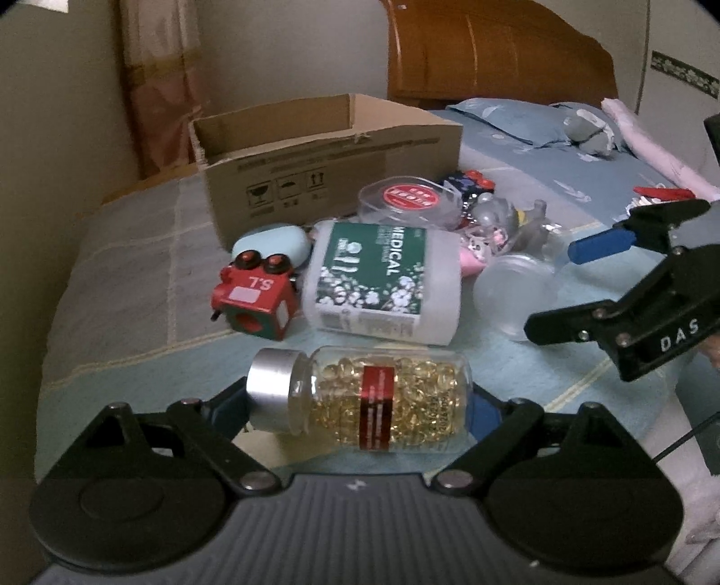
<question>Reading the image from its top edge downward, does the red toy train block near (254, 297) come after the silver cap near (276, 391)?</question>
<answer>no</answer>
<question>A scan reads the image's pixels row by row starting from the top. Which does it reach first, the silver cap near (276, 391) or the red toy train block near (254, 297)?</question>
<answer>the red toy train block</answer>
